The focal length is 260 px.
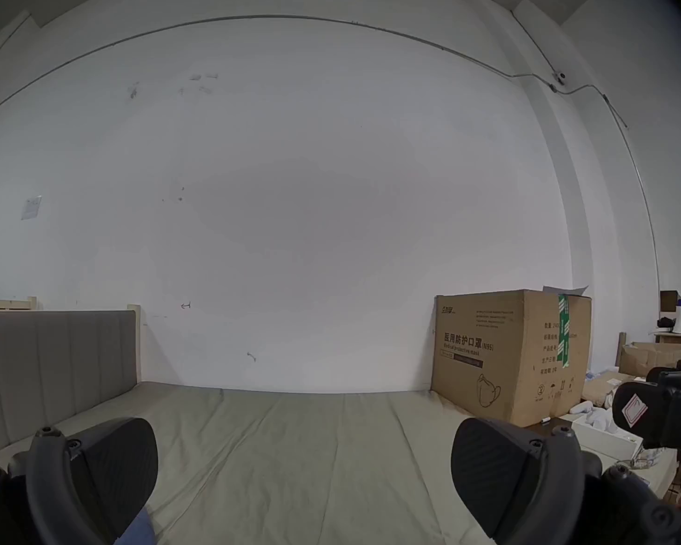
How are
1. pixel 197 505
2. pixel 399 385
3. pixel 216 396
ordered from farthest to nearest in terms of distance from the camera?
pixel 399 385 → pixel 216 396 → pixel 197 505

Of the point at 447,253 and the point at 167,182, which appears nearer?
the point at 167,182

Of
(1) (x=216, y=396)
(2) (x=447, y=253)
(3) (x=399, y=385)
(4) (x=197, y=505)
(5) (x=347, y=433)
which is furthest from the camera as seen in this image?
(2) (x=447, y=253)

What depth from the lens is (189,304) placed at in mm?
1108

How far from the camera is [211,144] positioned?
4.035 ft

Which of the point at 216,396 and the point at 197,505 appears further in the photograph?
the point at 216,396

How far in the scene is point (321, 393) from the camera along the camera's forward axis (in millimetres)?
1177

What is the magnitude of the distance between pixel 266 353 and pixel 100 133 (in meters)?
1.788

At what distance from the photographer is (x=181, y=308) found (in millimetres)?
1096

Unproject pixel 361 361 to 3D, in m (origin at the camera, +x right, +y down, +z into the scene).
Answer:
(0.111, 0.432, 1.247)

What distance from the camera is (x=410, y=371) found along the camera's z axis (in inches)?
50.94

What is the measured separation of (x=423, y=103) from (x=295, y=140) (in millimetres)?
963

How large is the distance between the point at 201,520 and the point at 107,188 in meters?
1.644

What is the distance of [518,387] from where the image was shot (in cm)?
72.8

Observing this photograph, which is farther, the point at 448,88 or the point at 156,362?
the point at 448,88

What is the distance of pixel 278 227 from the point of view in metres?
1.247

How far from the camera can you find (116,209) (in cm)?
107.0

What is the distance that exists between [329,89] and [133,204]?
1.338 m

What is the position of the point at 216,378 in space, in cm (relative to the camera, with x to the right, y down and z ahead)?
(-58.1, 49.9, 108.9)

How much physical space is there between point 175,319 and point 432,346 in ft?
4.344

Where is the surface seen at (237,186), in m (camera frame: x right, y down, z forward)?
(-0.510, -0.445, 1.230)

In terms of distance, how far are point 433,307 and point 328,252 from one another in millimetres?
631

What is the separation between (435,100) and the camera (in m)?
1.592
